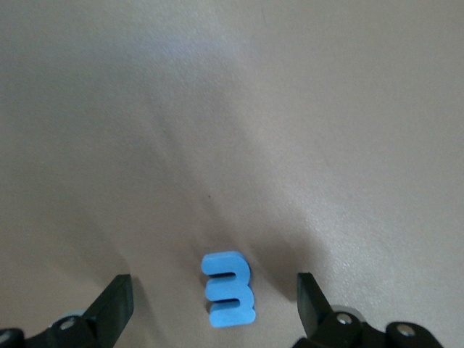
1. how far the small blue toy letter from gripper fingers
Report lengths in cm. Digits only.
2.2
